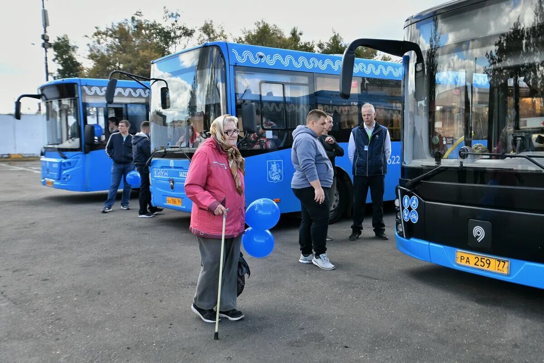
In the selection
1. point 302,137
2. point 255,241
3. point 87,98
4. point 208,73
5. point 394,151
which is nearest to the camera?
point 255,241

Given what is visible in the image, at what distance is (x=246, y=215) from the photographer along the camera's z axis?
4336 mm

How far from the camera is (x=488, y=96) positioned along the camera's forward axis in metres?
4.73

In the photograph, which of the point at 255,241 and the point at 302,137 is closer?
the point at 255,241

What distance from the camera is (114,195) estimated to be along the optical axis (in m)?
10.9

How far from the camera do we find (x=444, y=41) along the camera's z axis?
16.5ft

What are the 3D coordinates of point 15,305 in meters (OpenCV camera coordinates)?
(-2.47, 1.19, 4.80)

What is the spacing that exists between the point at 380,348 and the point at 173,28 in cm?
3304

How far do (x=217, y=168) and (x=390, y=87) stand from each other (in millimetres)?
6459

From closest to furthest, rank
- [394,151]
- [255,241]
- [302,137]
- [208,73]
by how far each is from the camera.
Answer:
[255,241]
[302,137]
[208,73]
[394,151]

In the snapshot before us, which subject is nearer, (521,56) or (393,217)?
(521,56)

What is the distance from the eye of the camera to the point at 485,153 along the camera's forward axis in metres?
4.65

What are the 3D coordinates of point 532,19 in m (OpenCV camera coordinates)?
(2.28, -1.41, 4.35)

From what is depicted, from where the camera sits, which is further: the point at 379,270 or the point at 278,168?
the point at 278,168

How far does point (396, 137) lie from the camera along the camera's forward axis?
31.5 ft

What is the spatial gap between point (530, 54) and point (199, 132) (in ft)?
15.8

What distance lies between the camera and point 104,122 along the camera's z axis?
1235 centimetres

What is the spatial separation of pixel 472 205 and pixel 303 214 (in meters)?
2.20

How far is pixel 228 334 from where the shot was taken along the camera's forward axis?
403cm

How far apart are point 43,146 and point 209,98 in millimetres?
7415

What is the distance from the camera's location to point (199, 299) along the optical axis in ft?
14.0

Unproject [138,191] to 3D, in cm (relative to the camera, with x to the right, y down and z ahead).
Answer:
(-386, 28, 1434)

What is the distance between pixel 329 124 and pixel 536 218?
2.90 m
